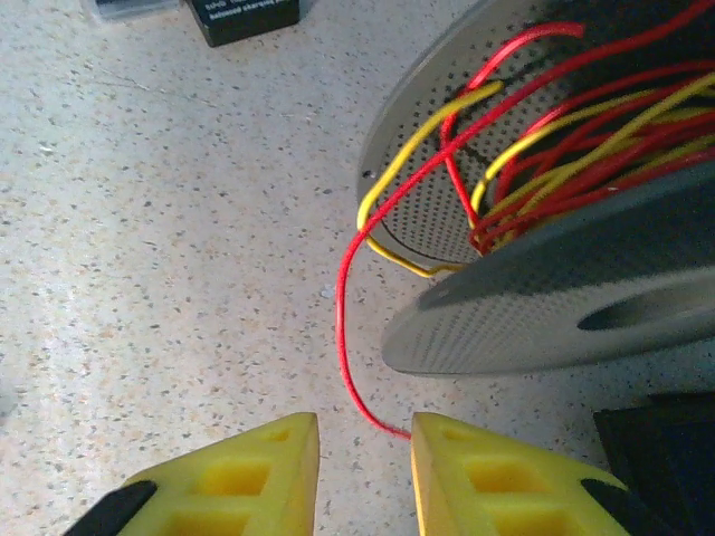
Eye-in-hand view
Operator: Is the grey perforated spool located at [436, 212] less than 4cm away from the gripper tips or not? Reply YES or NO.
Robot: NO.
Operator: L/R offset to the small black connector board located at [227, 21] from the tips in cm?
Robot: Maybe 8.8cm to the left.
Operator: Should the gripper go up or down in the onboard camera view so it's aimed squarely at the small black connector board located at [227, 21]?
Robot: It's up.
Operator: Can you tell how far the small black connector board located at [227, 21] is from the camera in cm?
Robot: 28.2cm.
